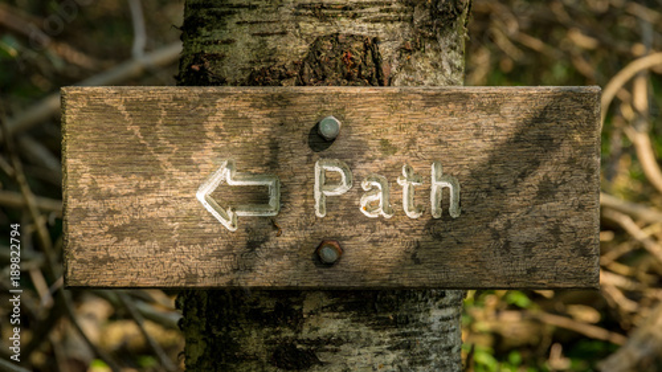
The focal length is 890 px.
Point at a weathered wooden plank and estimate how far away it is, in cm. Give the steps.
Position in the image: (281, 143)
Edges: (66, 187), (595, 187)
Apparent size = 595 − 66 = 529 px
Physical size ≈ 39.5 cm
Distance from the camera = focal length × physical size / apparent size = 890 × 39.5 / 529 = 66.5 cm
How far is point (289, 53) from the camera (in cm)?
68.7
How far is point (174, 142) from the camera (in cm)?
66.4
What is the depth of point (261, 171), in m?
0.665
